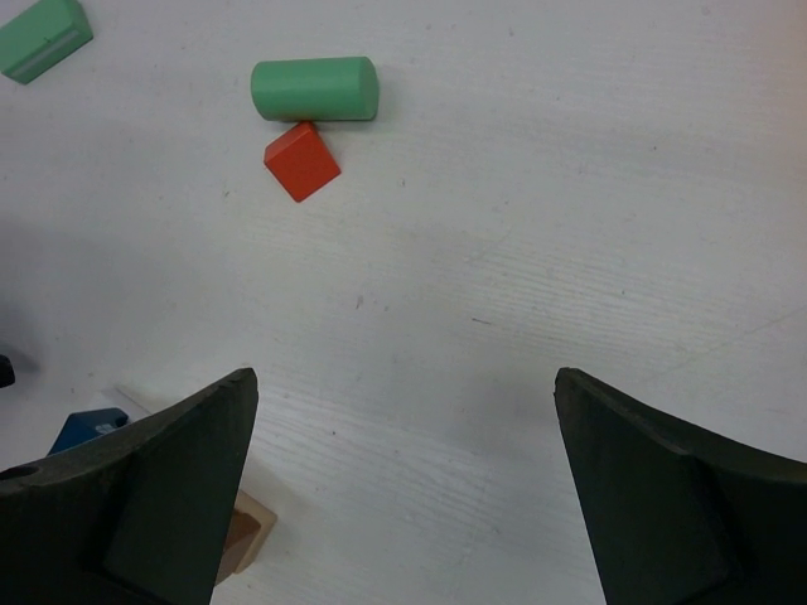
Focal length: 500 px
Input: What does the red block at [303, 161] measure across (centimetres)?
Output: Maybe 3.0 cm.
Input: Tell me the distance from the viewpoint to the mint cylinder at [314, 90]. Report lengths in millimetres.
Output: Its depth is about 235 mm.
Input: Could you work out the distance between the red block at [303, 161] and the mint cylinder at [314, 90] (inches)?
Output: Somewhere around 1.4 in.
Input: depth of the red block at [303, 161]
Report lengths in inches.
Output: About 9.8 in from the camera.
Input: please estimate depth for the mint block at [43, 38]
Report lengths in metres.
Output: Maybe 0.287 m.
